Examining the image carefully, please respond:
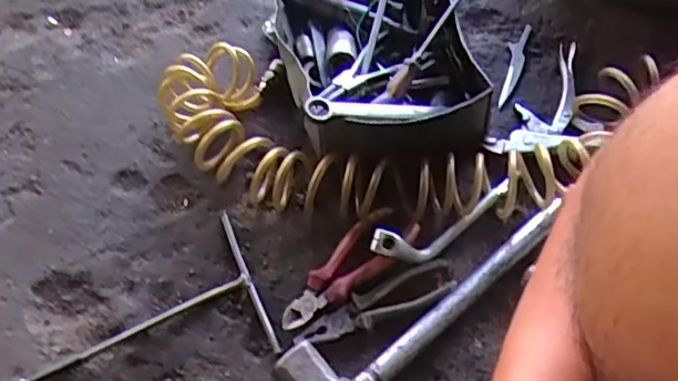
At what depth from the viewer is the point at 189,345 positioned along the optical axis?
67.0cm

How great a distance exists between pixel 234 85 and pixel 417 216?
286 mm

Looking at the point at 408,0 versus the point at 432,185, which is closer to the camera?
the point at 432,185

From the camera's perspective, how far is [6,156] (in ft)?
2.60

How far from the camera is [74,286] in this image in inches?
28.00

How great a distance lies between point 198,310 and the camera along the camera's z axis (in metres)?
0.68

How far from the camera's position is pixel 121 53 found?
86.3 centimetres

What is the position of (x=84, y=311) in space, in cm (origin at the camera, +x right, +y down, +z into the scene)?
(-27.2, 13.0, 69.8)

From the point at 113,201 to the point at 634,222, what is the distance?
67.8 centimetres

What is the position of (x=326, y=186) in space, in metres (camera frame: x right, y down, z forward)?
(-0.014, -0.004, 0.712)

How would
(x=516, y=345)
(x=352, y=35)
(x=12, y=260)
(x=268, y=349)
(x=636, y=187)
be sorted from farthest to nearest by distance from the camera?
(x=352, y=35), (x=12, y=260), (x=268, y=349), (x=516, y=345), (x=636, y=187)

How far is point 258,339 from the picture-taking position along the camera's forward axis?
664 mm

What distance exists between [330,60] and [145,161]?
251mm

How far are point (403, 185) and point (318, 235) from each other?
4.30 inches

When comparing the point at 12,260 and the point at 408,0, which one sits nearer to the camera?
the point at 12,260

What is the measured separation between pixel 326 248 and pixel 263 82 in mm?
229

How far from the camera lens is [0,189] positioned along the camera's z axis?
770mm

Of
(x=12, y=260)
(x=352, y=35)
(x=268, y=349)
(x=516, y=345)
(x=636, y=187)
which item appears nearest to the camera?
(x=636, y=187)

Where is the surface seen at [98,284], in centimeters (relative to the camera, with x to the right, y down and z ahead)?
(-26.3, 10.2, 71.1)

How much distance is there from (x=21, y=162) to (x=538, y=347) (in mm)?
679

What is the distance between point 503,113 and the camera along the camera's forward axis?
31.53 inches

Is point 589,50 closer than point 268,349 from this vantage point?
No

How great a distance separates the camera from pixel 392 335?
65.5cm
